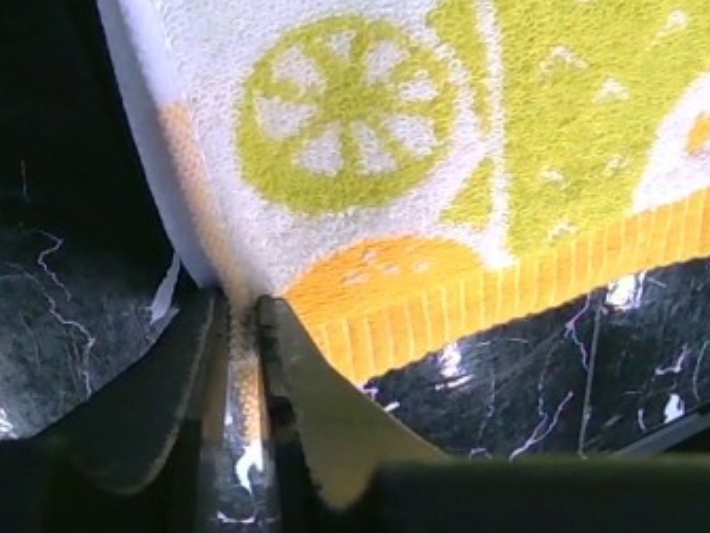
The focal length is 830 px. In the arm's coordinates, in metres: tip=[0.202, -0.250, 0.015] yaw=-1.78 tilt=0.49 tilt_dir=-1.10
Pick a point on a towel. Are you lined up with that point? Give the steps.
Towel: at (510, 5)
Going straight down, the gripper lands at: (241, 318)
Error right in the image ~ 0.046 m
Error up in the image ~ 0.054 m
Image right, in the arm's axes = (cos(yaw), sin(yaw)) = (cos(-1.78), sin(-1.78)) = (-0.208, -0.978)
Image up, in the arm's axes = (-sin(yaw), cos(yaw)) = (0.978, -0.208)
Move = error right * image right + error up * image up = 0.046 * (-0.208, -0.978) + 0.054 * (0.978, -0.208) = (0.043, -0.056) m
New position = tip + move = (0.202, -0.250) + (0.043, -0.056) = (0.245, -0.306) m
Distance to move = sqrt(0.043**2 + (-0.056)**2) = 0.071 m
Lined up (within 0.02 m)? 0.071 >= 0.02, so no
